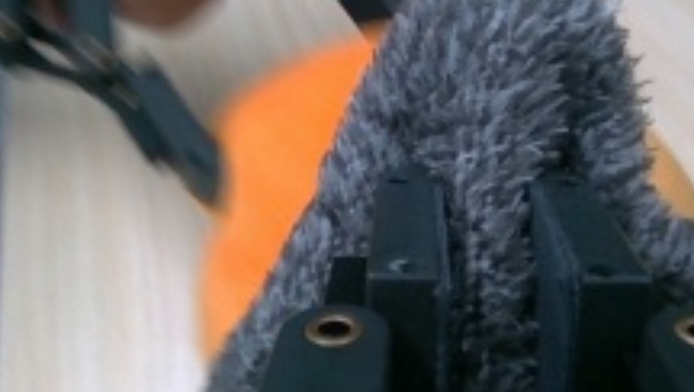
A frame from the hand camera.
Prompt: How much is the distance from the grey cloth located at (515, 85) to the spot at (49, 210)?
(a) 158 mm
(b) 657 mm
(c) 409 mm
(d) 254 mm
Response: d

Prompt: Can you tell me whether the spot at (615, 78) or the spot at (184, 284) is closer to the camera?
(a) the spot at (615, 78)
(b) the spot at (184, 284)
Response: a

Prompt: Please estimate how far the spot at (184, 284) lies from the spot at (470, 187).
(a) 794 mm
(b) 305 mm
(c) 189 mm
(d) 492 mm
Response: c

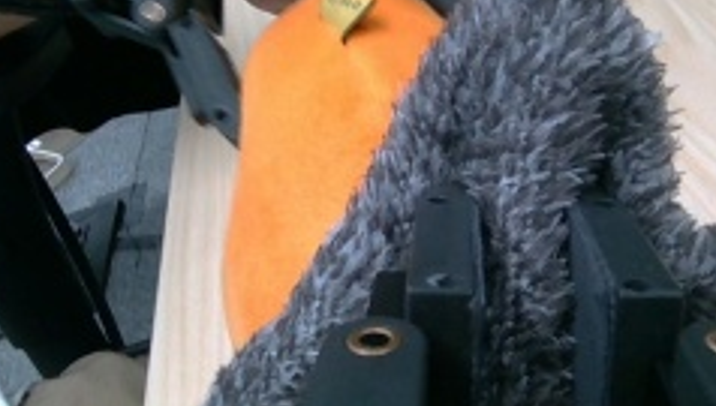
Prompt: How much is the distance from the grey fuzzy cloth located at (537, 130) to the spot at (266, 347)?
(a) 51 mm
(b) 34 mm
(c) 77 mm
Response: a

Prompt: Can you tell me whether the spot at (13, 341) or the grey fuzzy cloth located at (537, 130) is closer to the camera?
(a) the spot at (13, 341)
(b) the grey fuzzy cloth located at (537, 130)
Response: b

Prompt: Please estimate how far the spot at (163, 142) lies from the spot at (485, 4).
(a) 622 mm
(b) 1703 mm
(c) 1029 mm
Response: b

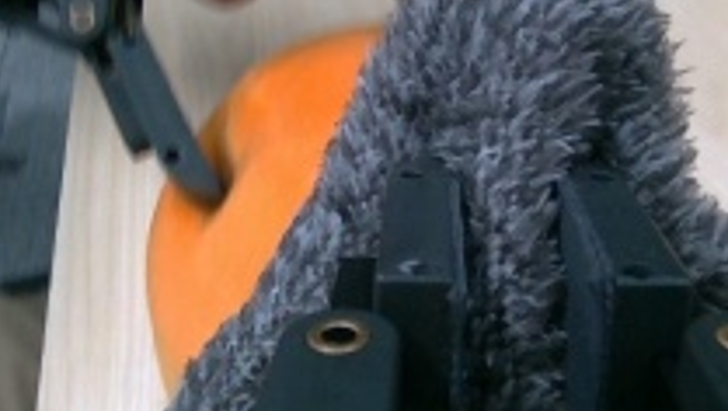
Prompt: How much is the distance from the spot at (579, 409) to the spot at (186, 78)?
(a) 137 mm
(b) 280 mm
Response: b

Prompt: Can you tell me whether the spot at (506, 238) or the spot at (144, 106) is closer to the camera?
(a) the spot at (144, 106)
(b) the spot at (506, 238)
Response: b

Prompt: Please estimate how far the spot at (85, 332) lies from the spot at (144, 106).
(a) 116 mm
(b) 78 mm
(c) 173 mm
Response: a

